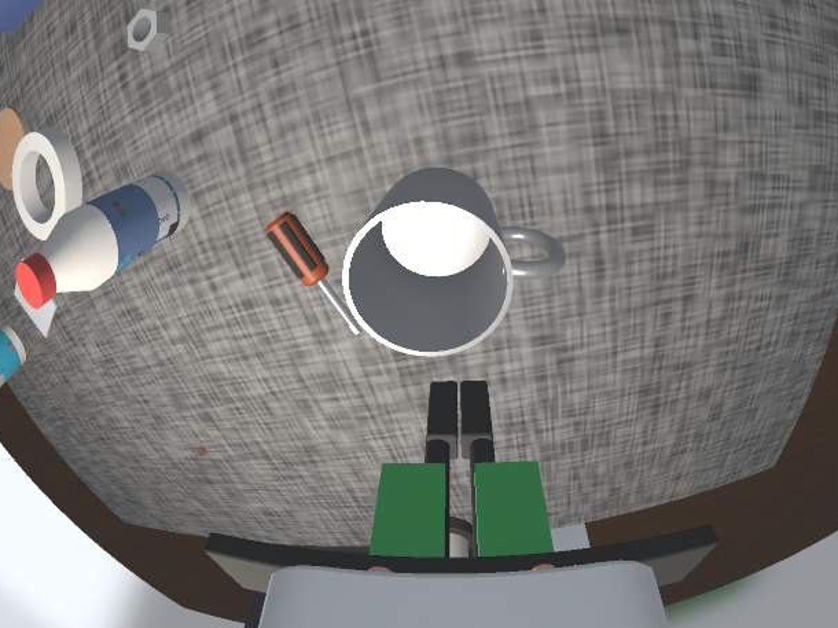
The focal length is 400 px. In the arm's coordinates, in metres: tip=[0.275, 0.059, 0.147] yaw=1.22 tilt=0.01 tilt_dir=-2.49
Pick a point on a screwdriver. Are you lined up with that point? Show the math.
Screwdriver: at (305, 260)
Spot straight below the gripper: (457, 238)
Error right in the image ≈ -0.108 m
Error up in the image ≈ -0.004 m
Image right, in the arm's axes = (cos(yaw), sin(yaw)) = (cos(1.22), sin(1.22)) = (0.344, 0.939)
Image up, in the arm's axes = (-sin(yaw), cos(yaw)) = (-0.939, 0.344)
Move = error right * image right + error up * image up = -0.108 * (0.344, 0.939) + (-0.004) * (-0.939, 0.344) = (-0.033, -0.103) m
Goal = tip + move = (0.275, 0.059) + (-0.033, -0.103) = (0.242, -0.044) m
Distance to move = sqrt((-0.033)^2 + (-0.103)^2) = 0.108 m
Lined up (within 0.02 m)? 0.108 >= 0.02, so no
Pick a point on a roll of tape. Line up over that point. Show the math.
Roll of tape: at (62, 173)
Spot straight below the gripper: (457, 238)
Error right in the image ≈ -0.354 m
Error up in the image ≈ 0.107 m
Image right, in the arm's axes = (cos(yaw), sin(yaw)) = (cos(1.22), sin(1.22)) = (0.344, 0.939)
Image up, in the arm's axes = (-sin(yaw), cos(yaw)) = (-0.939, 0.344)
Move = error right * image right + error up * image up = -0.354 * (0.344, 0.939) + 0.107 * (-0.939, 0.344) = (-0.222, -0.296) m
Goal = tip + move = (0.275, 0.059) + (-0.222, -0.296) = (0.053, -0.237) m
Distance to move = sqrt((-0.222)^2 + (-0.296)^2) = 0.370 m
Lined up already (within 0.02 m)? 0.370 >= 0.02, so no
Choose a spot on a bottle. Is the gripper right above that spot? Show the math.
Bottle: at (105, 237)
Spot straight below the gripper: (457, 238)
Error right in the image ≈ -0.217 m
Error up in the image ≈ 0.054 m
Image right, in the arm's axes = (cos(yaw), sin(yaw)) = (cos(1.22), sin(1.22)) = (0.344, 0.939)
Image up, in the arm's axes = (-sin(yaw), cos(yaw)) = (-0.939, 0.344)
Move = error right * image right + error up * image up = -0.217 * (0.344, 0.939) + 0.054 * (-0.939, 0.344) = (-0.125, -0.185) m
Goal = tip + move = (0.275, 0.059) + (-0.125, -0.185) = (0.150, -0.126) m
Distance to move = sqrt((-0.125)^2 + (-0.185)^2) = 0.223 m
Lined up (within 0.02 m)? 0.223 >= 0.02, so no
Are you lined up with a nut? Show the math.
Nut: at (142, 26)
Spot straight below the gripper: (457, 238)
Error right in the image ≈ -0.241 m
Error up in the image ≈ 0.204 m
Image right, in the arm's axes = (cos(yaw), sin(yaw)) = (cos(1.22), sin(1.22)) = (0.344, 0.939)
Image up, in the arm's axes = (-sin(yaw), cos(yaw)) = (-0.939, 0.344)
Move = error right * image right + error up * image up = -0.241 * (0.344, 0.939) + 0.204 * (-0.939, 0.344) = (-0.274, -0.156) m
Goal = tip + move = (0.275, 0.059) + (-0.274, -0.156) = (0.001, -0.097) m
Distance to move = sqrt((-0.274)^2 + (-0.156)^2) = 0.315 m
Lined up (within 0.02 m)? 0.315 >= 0.02, so no
